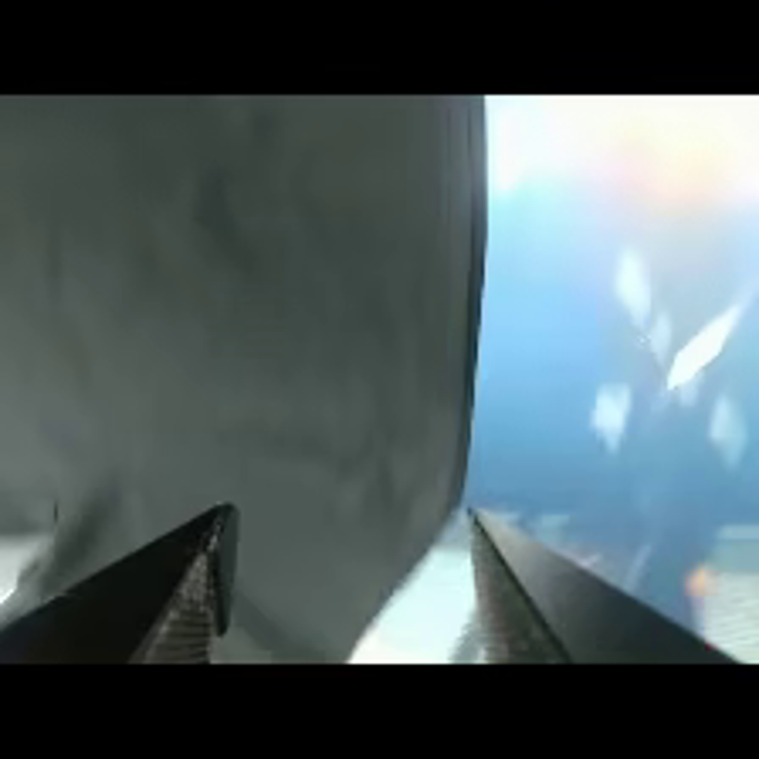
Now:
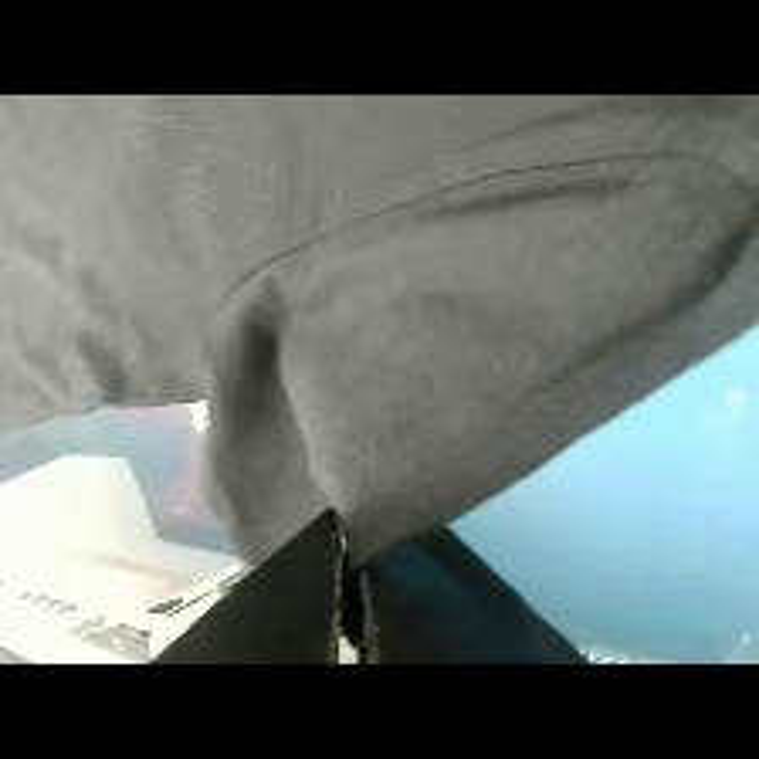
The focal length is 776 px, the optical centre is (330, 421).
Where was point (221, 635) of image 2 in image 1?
on the gripper
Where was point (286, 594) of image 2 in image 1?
on the gripper
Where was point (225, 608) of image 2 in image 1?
on the gripper
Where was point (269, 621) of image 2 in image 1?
on the gripper
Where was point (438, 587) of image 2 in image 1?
on the gripper
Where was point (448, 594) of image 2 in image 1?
on the gripper
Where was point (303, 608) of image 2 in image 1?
on the gripper
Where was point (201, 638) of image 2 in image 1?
on the gripper
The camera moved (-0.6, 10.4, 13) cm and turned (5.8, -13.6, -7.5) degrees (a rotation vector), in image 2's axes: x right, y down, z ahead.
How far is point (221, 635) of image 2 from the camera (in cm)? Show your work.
In image 1: it moves with the camera, so can't triangulate
Estimated depth ~ 10.5 cm
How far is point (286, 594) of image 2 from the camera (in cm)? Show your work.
In image 1: it moves with the camera, so can't triangulate
Estimated depth ~ 11.8 cm
